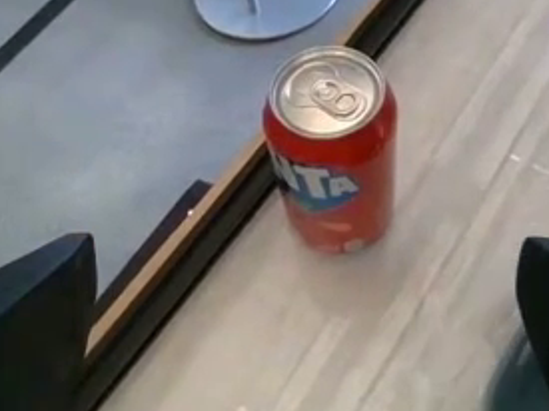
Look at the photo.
- From this vantage point, how far off is the spot at x=474, y=50, in cm? Tell me briefly.
- Maybe 46.5 cm.
- Compared with the spot at x=534, y=222, is the spot at x=364, y=74 farther from the camera?
- no
- So how far away from us is the spot at x=250, y=82 in this picture, in cm? Answer in a sentence.
- The depth is 165.5 cm.
- Could you check which is nearer to the camera, the spot at x=434, y=62 or the spot at x=166, y=74? Tell me briefly.
- The spot at x=434, y=62, by the look of it.
- Estimate the camera's range to the spot at x=166, y=190. [cm] Tell me briefly.
- 153.3 cm, roughly.
- The spot at x=166, y=190 and the spot at x=250, y=82: distance, in cm? Tell me briefly.
- Approximately 36.4 cm.
- How far are the spot at x=474, y=50 and the spot at x=166, y=74 from each other, in cm? Tell me briefly.
- ~134.5 cm
